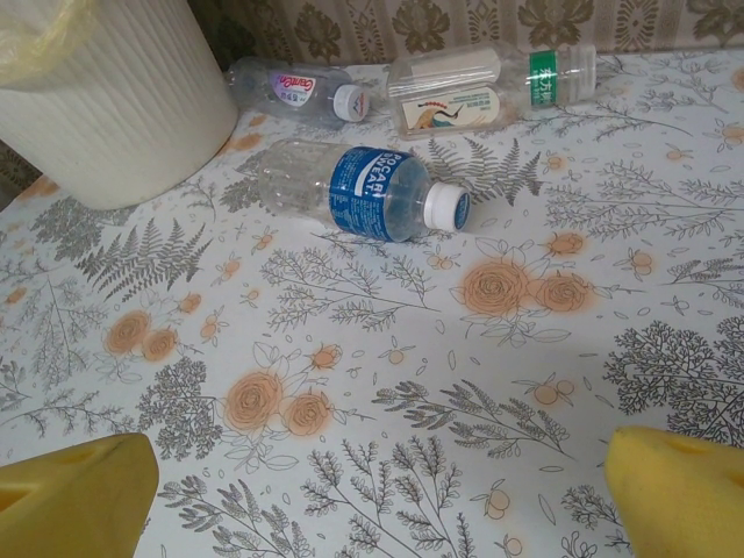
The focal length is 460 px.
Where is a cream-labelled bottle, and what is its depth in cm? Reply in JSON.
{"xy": [473, 86], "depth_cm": 35.6}
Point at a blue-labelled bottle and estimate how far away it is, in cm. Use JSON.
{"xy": [373, 192], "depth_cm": 29.7}
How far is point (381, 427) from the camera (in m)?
0.26
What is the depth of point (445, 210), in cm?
29.0
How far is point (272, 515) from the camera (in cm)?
24.6
